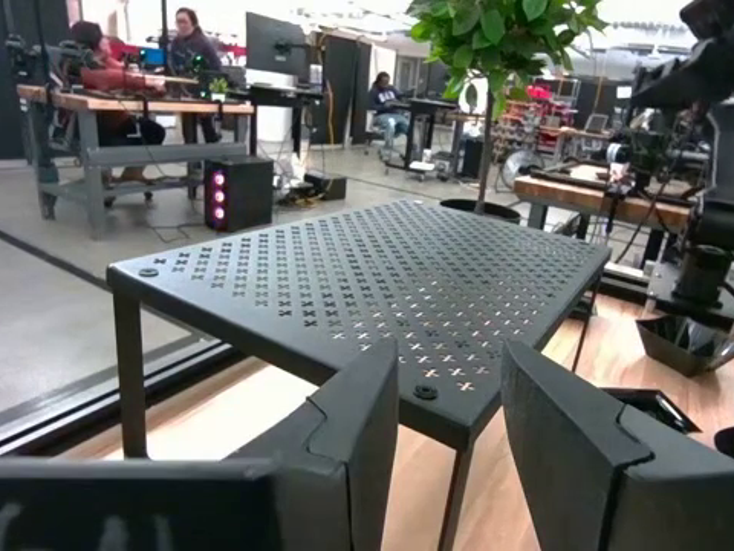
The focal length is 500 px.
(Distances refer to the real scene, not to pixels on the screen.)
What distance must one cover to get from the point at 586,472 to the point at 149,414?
1.236ft

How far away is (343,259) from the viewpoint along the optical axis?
1.117 feet

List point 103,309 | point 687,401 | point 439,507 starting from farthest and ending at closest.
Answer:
point 103,309, point 687,401, point 439,507

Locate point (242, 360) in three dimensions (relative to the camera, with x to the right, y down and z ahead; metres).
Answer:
(-0.111, 0.076, 0.457)

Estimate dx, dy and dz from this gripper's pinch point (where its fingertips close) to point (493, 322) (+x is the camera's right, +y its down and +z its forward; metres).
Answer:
(0.046, 0.004, 0.147)

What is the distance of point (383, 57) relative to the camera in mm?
4264

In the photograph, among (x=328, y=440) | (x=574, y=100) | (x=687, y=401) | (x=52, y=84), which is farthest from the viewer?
(x=574, y=100)

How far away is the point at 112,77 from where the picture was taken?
2.719 m

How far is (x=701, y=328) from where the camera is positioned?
53.9 cm

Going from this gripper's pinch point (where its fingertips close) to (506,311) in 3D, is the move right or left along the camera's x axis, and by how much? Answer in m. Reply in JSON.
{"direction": "right", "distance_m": 0.057}

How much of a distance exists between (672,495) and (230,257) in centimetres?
30.1

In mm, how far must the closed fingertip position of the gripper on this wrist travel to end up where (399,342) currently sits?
125

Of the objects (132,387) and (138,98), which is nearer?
(132,387)

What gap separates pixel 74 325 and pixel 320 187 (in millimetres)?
2185

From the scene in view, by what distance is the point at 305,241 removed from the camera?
37.3 centimetres

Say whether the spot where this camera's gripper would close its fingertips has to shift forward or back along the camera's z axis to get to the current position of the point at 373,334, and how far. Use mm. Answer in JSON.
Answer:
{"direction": "forward", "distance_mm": 131}

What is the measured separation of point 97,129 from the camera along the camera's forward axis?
3029mm

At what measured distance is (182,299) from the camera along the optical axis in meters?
0.261

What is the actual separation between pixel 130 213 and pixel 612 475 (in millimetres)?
4089

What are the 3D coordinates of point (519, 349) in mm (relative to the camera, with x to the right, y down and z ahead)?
(31, 15, 99)

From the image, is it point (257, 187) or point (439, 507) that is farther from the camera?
point (257, 187)

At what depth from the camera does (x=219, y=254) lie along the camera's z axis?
0.326 meters

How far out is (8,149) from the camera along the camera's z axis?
14.014 feet

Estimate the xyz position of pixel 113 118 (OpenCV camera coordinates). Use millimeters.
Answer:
(-1521, -948, 3144)

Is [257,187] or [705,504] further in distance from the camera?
[257,187]

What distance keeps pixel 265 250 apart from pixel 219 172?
3194mm

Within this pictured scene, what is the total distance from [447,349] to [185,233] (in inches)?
135.28
